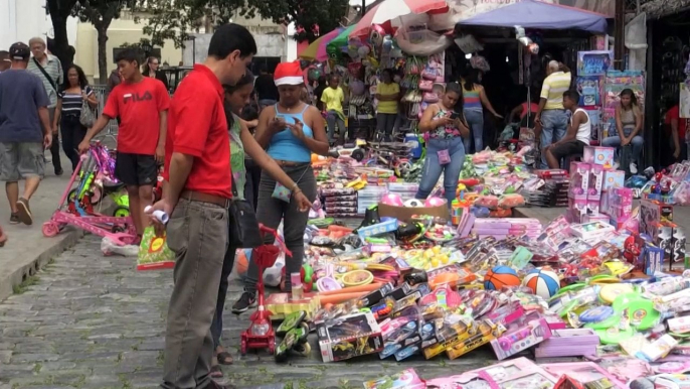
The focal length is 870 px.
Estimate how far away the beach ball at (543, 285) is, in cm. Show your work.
Edges: (525, 276), (557, 291)
True span ≈ 28.4 cm
Apparent span = sqrt((557 - 525)^2 + (291 - 276)^2) = 35 px
Distance from the camera = focal length * true span / apparent span = 870 * 28.4 / 35 = 705.9 cm
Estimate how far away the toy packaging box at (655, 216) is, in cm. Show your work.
Edges: (653, 199), (653, 240)
True span ≈ 36.1 cm
Apparent span = 240 - 199 = 41 px
Distance from the camera = focal length * true span / apparent span = 870 * 36.1 / 41 = 766.0 cm
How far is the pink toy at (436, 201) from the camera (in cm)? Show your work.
Edges: (424, 201), (446, 201)
True span ≈ 25.5 cm
Apparent span = 446 - 424 = 22 px
Distance from the camera = focal length * true span / apparent span = 870 * 25.5 / 22 = 1008.4 cm
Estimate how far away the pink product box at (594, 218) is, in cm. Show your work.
Edges: (583, 218), (609, 217)
True span ≈ 28.7 cm
Apparent span = sqrt((609 - 583)^2 + (218 - 217)^2) = 26 px
Distance from the camera = focal length * true span / apparent span = 870 * 28.7 / 26 = 960.3 cm
